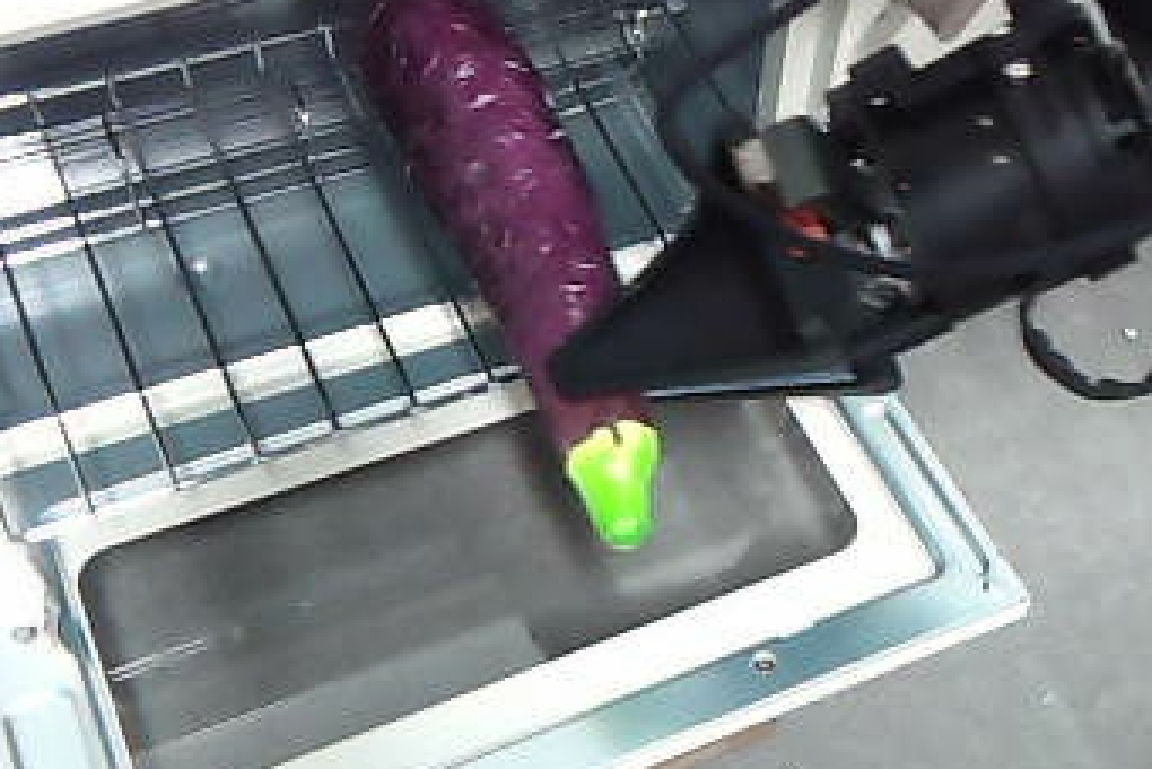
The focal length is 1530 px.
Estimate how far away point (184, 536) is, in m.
0.51
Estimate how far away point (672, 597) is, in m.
0.51
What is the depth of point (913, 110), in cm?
33.4
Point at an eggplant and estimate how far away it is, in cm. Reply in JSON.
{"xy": [459, 89], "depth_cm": 47.9}
